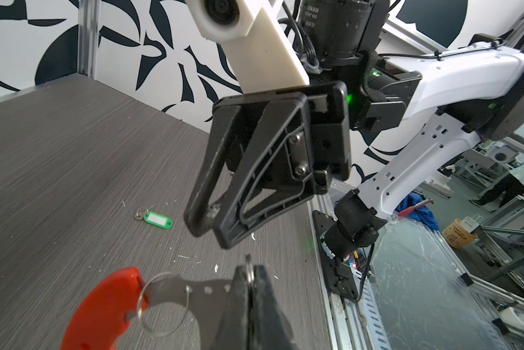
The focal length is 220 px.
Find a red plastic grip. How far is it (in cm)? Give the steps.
Pixel: (119, 285)
Edge pixels: (79, 305), (127, 328)
Size in pixels = √((127 − 79)² + (328 − 305)²) = 53 px
Real size ≈ 2.4 cm
Depth = focal length × real size ÷ size in pixels = 220 × 2.4 ÷ 53 = 10.0 cm
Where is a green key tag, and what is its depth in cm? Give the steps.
Pixel: (154, 219)
Edge pixels: (144, 215), (171, 225)
Size in pixels = √((171 − 144)² + (225 − 215)²) = 29 px
Real size ≈ 4.9 cm
Depth = focal length × real size ÷ size in pixels = 220 × 4.9 ÷ 29 = 37.2 cm
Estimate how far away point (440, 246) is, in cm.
76.5
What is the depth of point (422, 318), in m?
0.492
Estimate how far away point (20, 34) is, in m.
0.470
